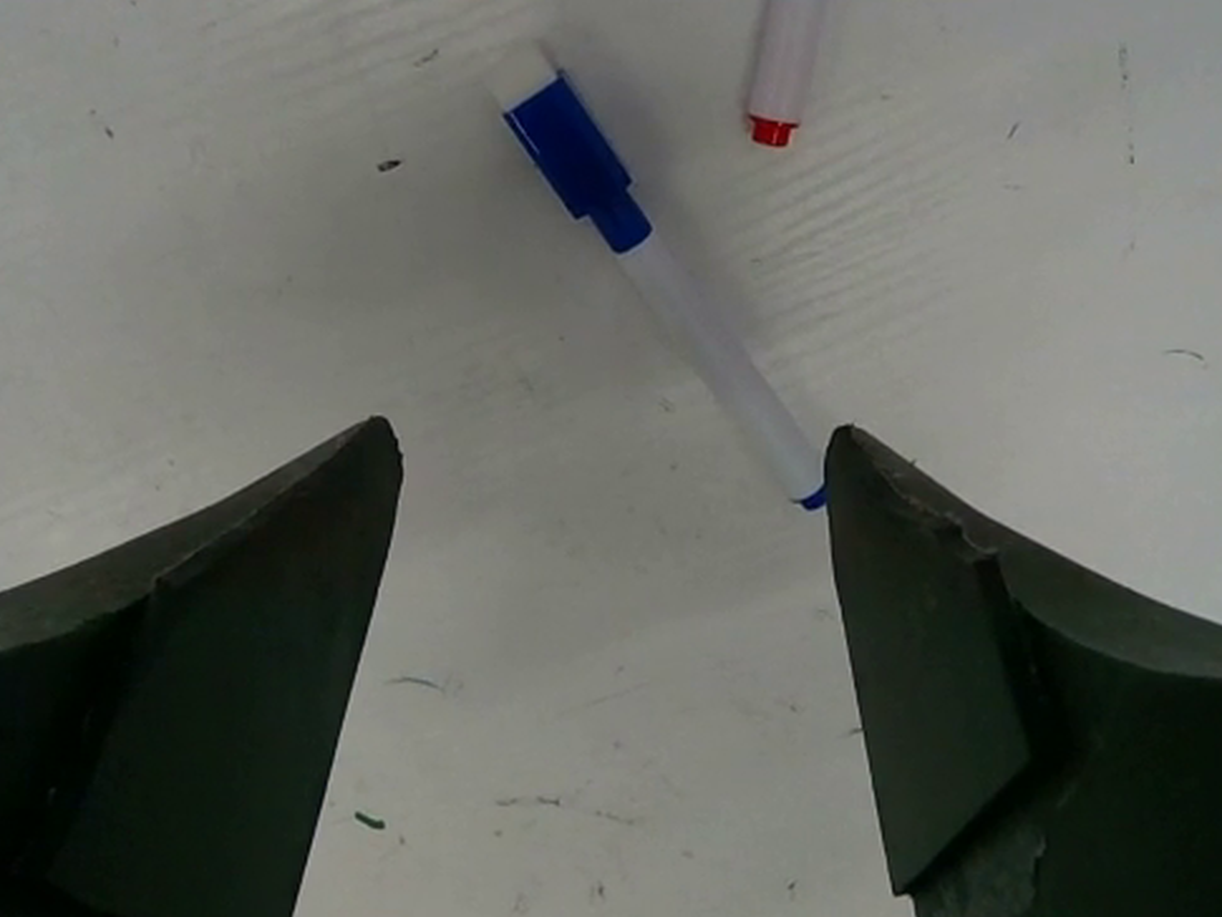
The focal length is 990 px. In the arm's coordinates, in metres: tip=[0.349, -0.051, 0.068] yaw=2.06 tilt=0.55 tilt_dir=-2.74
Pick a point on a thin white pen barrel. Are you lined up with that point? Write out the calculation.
Thin white pen barrel: pixel (714, 364)
Where the gripper would land: (605, 330)
Gap right in the picture ≈ 0.023 m
Gap up in the picture ≈ -0.008 m
Picture right, in the arm's axes = (cos(yaw), sin(yaw)) = (cos(2.06), sin(2.06)) = (-0.470, 0.883)
Picture up, in the arm's axes = (-sin(yaw), cos(yaw)) = (-0.883, -0.470)
Move = gap right × picture right + gap up × picture up = 0.023 × (-0.470, 0.883) + (-0.008) × (-0.883, -0.470) = (-0.004, 0.024) m
Goal = tip + move = (0.349, -0.051) + (-0.004, 0.024) = (0.345, -0.027) m
Length of the move = √((-0.004)² + 0.024²) = 0.024 m
Lined up (within 0.02 m)? 0.024 ≥ 0.02, so no
